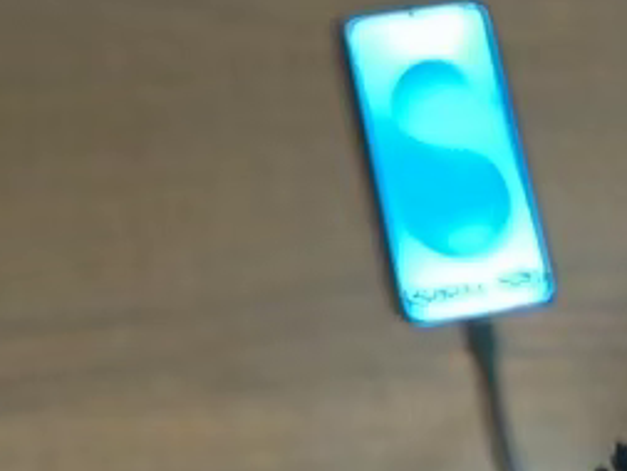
Let me know the depth of the phone. (in mm) Roughly is fine.
~399 mm
What is the maximum extent of the phone (mm)? Roughly is fine.
~159 mm
Would the phone go between two walls 170 mm apart?
yes
